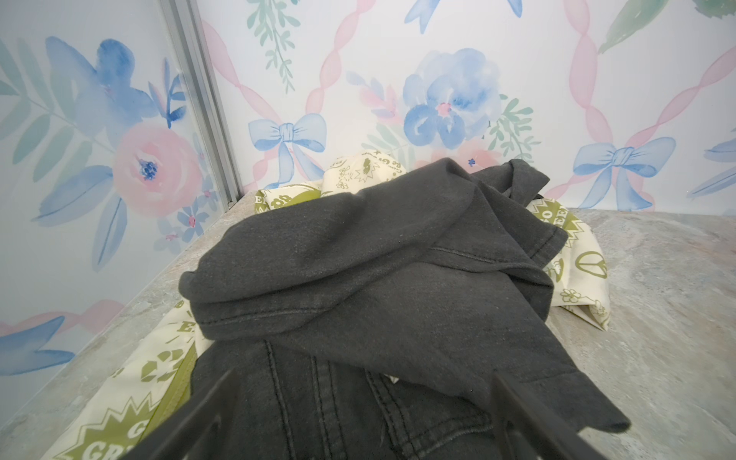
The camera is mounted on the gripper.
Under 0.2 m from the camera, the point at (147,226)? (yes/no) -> No
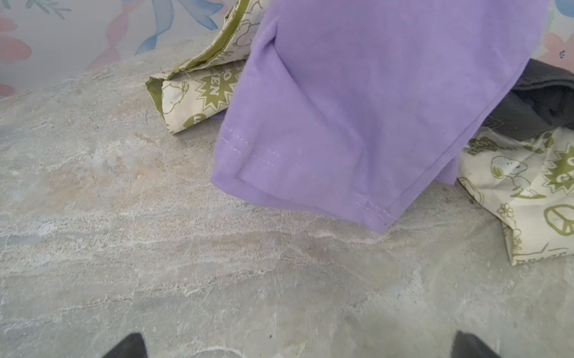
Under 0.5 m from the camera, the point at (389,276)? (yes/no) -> Yes
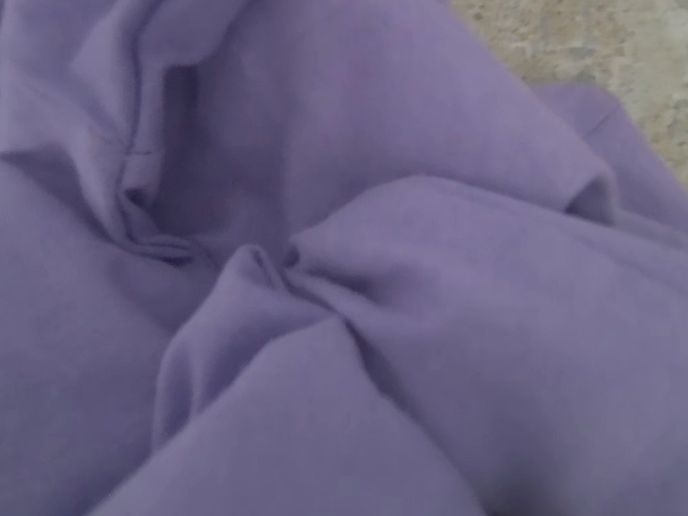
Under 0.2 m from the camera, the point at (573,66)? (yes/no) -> Yes
